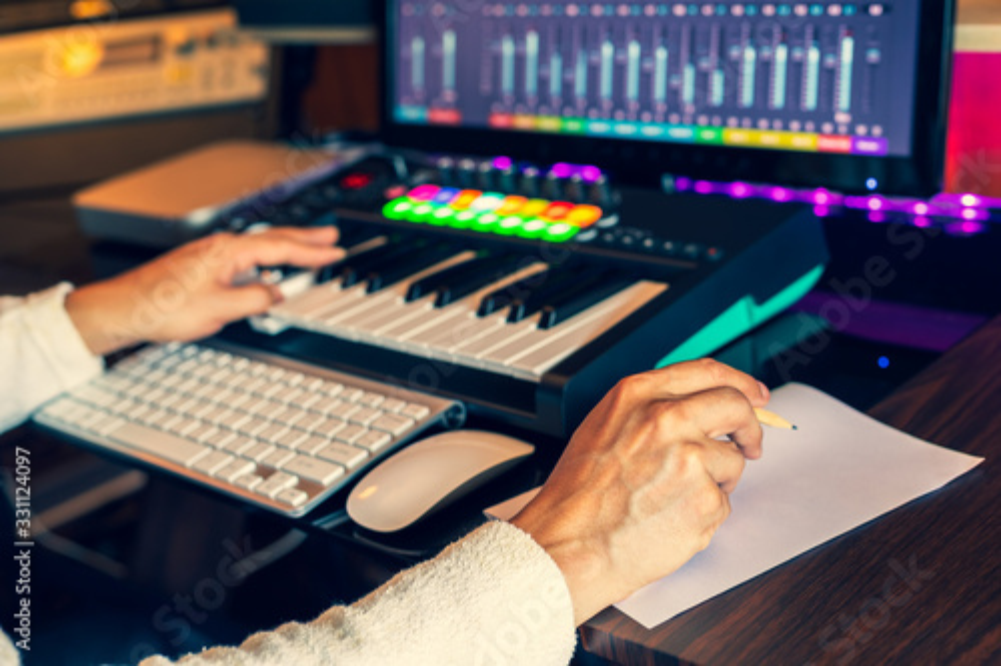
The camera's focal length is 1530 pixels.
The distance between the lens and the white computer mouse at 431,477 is 85.7 centimetres.
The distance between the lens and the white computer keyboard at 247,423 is 94.8 centimetres.
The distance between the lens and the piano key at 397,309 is 104.0 centimetres.
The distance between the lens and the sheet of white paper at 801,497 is 82.4 centimetres.
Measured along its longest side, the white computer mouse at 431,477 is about 10.9 centimetres.
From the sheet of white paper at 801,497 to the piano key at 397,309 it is 33.3 centimetres.
